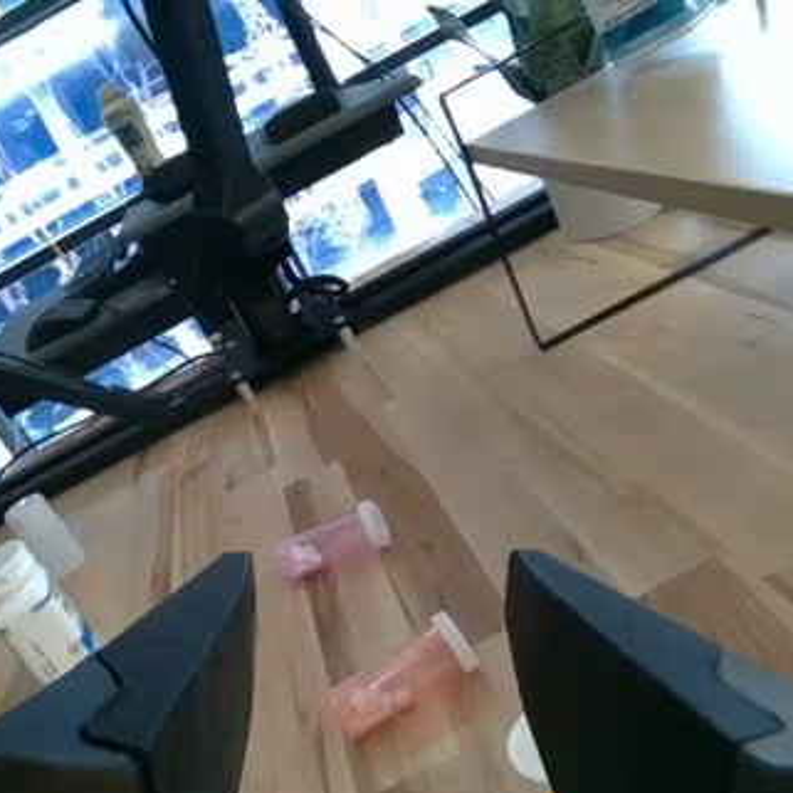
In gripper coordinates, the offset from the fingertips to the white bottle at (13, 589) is 7.1 in left, 6.8 in down and 11.4 in forward.
